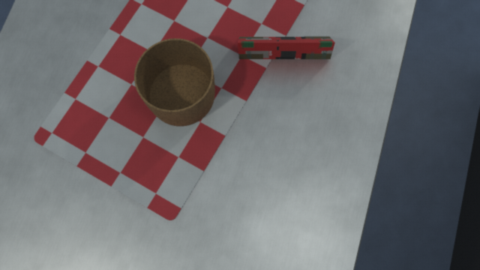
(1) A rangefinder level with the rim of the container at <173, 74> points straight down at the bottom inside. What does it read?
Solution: 6.9 cm
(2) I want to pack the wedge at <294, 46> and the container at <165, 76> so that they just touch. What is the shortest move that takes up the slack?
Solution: 4.6 cm
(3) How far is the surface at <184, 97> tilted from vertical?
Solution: 90 degrees
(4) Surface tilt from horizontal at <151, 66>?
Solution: 86 degrees
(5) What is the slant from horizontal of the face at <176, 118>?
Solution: 87 degrees
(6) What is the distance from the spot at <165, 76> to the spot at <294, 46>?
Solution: 18.6 cm
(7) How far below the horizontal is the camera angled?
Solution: 73 degrees
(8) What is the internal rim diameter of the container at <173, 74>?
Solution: 9.7 cm
